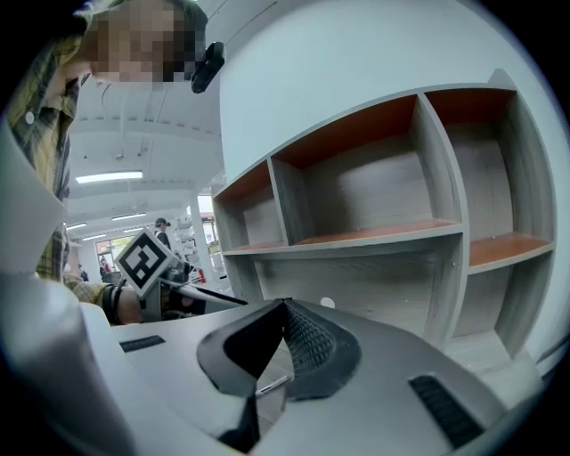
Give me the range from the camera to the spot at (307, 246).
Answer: Close to 253 millimeters.
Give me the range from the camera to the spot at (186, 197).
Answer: Close to 3421 millimeters.
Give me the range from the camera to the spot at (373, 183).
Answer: Close to 272 millimeters.
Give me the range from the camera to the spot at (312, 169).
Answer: Close to 357 millimeters.
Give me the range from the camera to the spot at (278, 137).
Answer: Close to 396 millimeters.
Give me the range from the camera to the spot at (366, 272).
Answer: Close to 310 millimeters.
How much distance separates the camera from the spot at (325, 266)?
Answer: It's 379 millimeters away.
